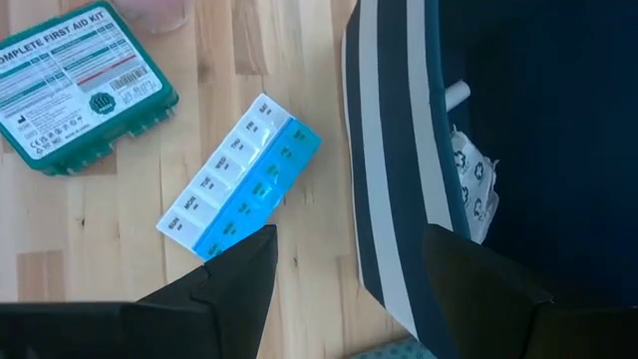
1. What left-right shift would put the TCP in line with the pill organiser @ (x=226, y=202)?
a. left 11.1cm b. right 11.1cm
a
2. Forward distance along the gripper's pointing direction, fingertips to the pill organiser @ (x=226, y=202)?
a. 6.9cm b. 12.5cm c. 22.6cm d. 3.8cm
c
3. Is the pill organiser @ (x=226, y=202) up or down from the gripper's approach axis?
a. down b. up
a
